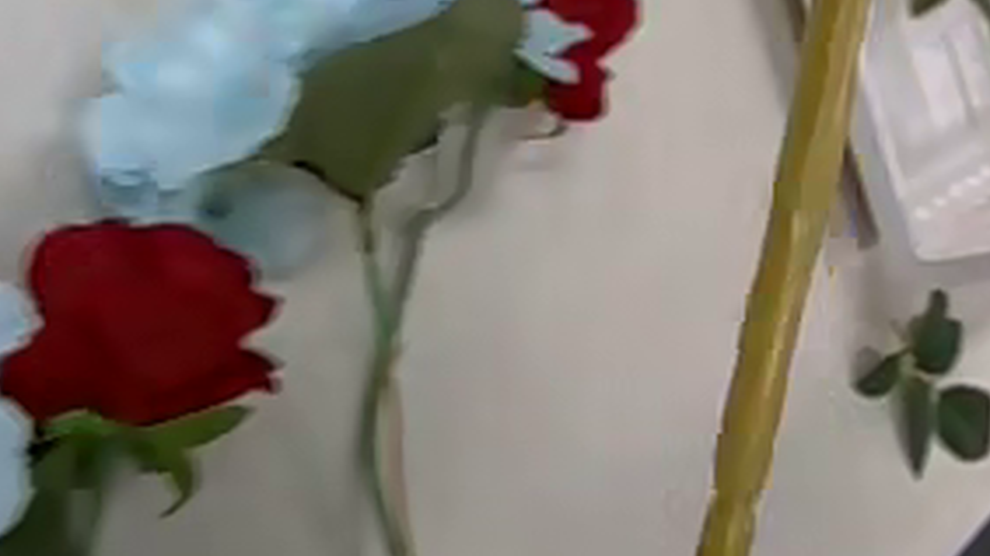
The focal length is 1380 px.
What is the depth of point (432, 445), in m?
0.557
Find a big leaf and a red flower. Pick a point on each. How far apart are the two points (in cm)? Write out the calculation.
Big leaf: at (358, 120), depth ≈ 44.7 cm
Red flower: at (113, 319), depth ≈ 40.0 cm
Gap in the image plane ≈ 8.7 cm
Depth gap = 44.7 - 40.0 = 4.7 cm
Distance = √(gap in the image plane² + depth gap²) = √(8.7² + 4.7²) = 9.9 cm
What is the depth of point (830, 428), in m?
0.765
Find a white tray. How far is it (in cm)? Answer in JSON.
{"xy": [946, 173], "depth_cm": 90.3}
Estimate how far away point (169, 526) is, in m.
0.467
